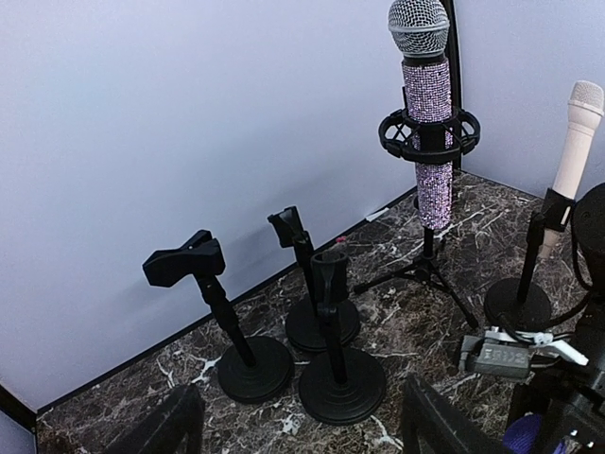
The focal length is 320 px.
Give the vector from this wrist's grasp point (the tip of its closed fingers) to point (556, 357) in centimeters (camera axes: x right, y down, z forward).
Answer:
(17.4, 3.3, 6.4)

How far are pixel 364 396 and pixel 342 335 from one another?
104mm

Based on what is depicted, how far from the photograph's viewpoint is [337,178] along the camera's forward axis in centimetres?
62.2

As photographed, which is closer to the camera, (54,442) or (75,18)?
(75,18)

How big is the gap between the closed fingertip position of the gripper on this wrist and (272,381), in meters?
0.34

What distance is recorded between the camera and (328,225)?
0.65 metres

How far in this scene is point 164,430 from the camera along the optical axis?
6.8cm

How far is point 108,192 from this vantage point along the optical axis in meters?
0.40

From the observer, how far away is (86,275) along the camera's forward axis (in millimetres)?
414

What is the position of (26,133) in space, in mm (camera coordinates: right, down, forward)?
(-341, -120, 303)

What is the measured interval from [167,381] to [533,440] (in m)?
0.47

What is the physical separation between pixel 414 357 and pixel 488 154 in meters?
0.64

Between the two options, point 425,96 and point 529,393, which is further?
point 425,96

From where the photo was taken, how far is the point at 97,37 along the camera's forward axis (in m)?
0.31

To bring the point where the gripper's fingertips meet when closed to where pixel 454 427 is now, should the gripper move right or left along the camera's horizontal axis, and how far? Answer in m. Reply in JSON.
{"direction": "right", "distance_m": 0.036}

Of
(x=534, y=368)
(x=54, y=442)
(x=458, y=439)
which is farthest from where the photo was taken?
(x=54, y=442)

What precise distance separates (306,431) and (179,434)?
32.5 centimetres

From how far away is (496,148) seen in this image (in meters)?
0.72

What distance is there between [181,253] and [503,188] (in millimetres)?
725

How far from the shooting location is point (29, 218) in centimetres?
33.9

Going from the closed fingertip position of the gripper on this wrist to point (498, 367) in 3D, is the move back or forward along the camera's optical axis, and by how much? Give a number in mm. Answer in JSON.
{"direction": "forward", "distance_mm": 73}

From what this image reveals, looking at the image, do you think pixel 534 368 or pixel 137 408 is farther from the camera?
pixel 137 408

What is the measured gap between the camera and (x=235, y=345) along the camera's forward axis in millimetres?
385

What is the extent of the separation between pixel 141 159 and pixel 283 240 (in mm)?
227

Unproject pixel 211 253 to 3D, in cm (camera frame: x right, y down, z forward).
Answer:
(-7.7, 2.4, 29.5)

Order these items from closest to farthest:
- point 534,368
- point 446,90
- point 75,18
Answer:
1. point 534,368
2. point 446,90
3. point 75,18

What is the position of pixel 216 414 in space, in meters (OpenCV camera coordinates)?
(-0.104, 0.249, 0.377)
